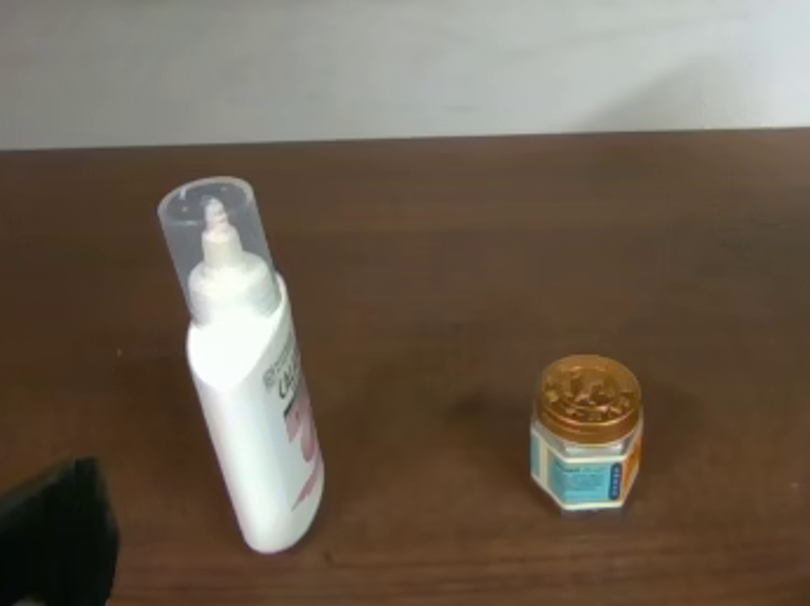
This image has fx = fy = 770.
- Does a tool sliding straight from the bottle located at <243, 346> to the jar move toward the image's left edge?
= no
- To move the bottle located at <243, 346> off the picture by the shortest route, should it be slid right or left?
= left
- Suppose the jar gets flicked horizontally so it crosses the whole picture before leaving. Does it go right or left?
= left
